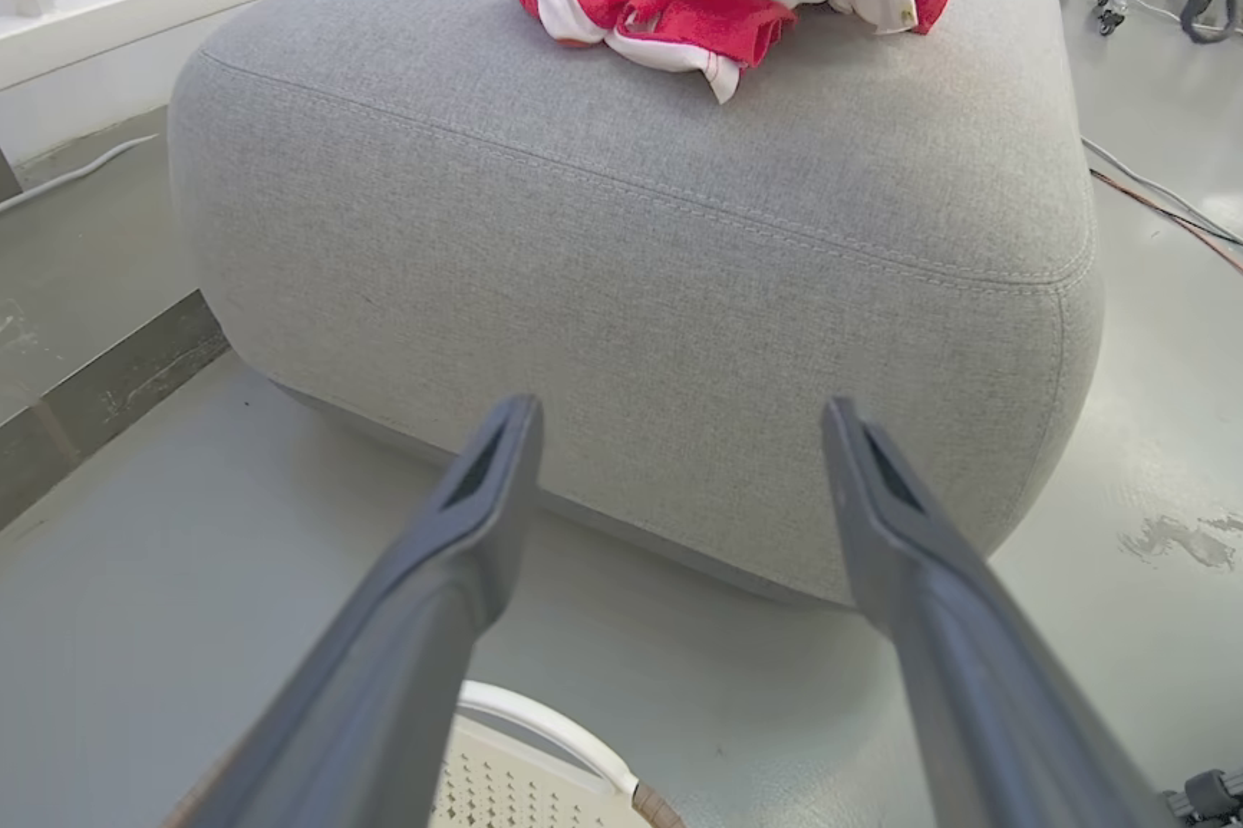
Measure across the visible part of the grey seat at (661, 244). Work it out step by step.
Physical size ≈ 48.5 cm
Edges: (179, 212), (1094, 273)
Size in pixels = √((1094 − 179)² + (273 − 212)²) = 917 px
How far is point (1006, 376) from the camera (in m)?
0.305
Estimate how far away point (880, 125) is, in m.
0.331
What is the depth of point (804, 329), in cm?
30.7
